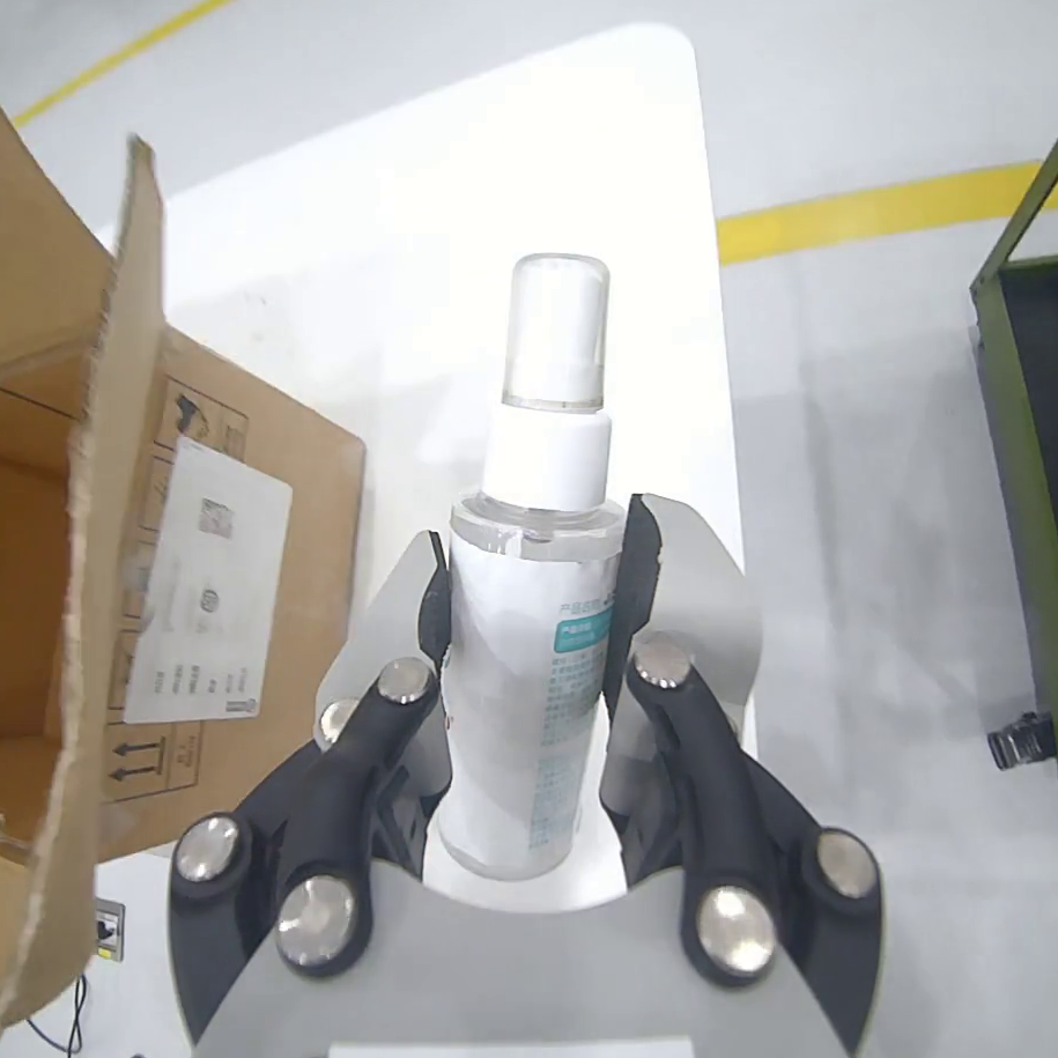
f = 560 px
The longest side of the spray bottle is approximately 13.7cm.
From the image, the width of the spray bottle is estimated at 3.4cm.
